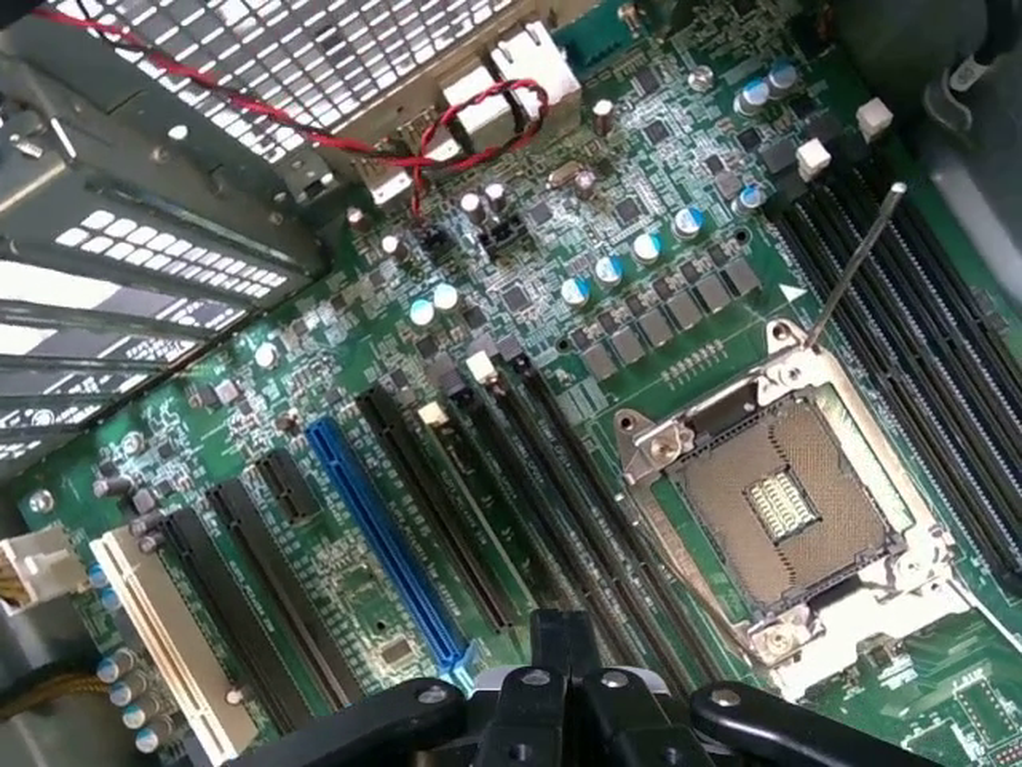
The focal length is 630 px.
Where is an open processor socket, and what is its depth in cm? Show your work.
Pixel: (784, 502)
Edges: (718, 392), (866, 644)
Apparent span = √((866 - 718)² + (644 - 392)²) = 292 px
Actual span ≈ 8.8 cm
Distance from the camera = focal length · actual span / apparent span = 630 · 8.8 / 292 = 19.0 cm
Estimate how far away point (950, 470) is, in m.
0.191
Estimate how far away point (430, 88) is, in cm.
18.3
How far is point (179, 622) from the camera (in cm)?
21.2
